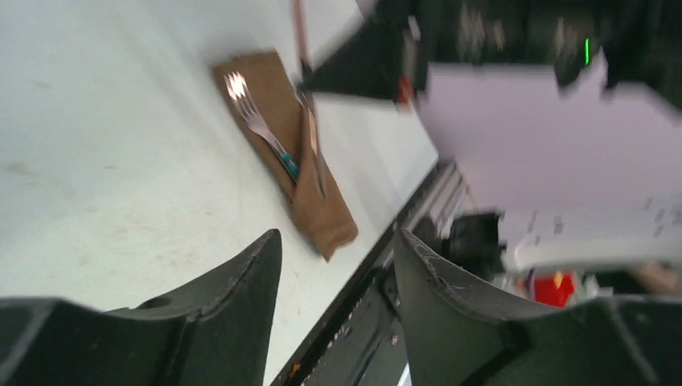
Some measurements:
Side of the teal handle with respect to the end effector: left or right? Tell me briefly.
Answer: Left, as far as I can tell.
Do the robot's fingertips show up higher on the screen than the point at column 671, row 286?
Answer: Yes.
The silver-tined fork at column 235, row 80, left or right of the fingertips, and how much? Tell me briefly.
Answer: 11.6 centimetres left, more or less.
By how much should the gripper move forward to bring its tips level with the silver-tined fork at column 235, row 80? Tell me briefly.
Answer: Still 25.6 centimetres.
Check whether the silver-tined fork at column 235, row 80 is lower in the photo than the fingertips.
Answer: No.
